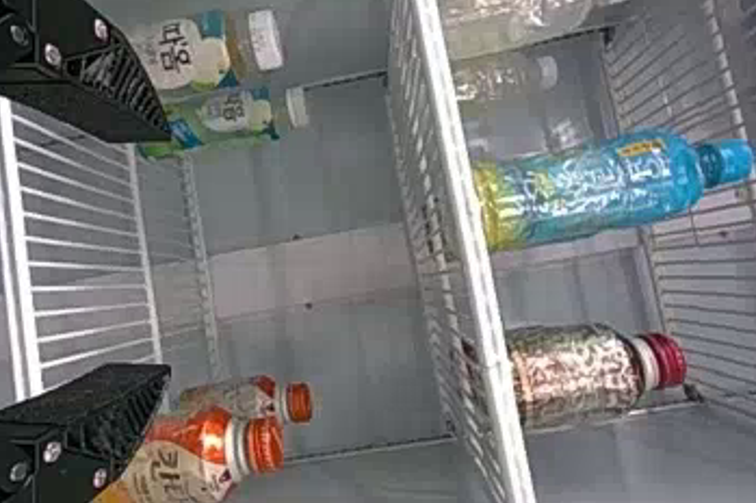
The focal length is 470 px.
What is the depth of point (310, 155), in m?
0.633
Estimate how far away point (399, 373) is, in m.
0.601
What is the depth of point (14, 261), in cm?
29.4
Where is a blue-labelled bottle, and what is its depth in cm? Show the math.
Location: (570, 194)
Endpoints: (609, 142), (625, 227)
Size in the image = sqrt((625 - 609)^2 + (227 - 142)^2) = 86 px
Physical size: about 5.9 cm
Distance from the camera = focal length * physical size / size in the image = 470 * 5.9 / 86 = 32.2 cm
